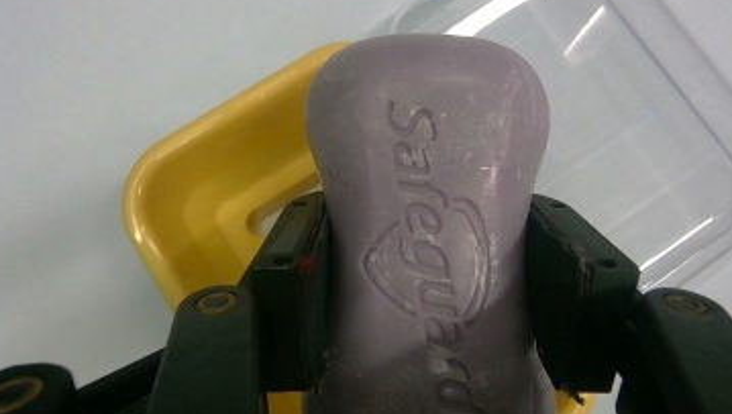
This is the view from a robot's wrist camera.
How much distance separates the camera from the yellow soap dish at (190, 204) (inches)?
5.8in
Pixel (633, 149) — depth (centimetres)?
16.3cm
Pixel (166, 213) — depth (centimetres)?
13.7cm
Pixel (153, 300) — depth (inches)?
6.3in
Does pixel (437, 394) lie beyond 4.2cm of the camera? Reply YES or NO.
YES
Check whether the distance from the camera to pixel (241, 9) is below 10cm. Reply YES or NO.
NO
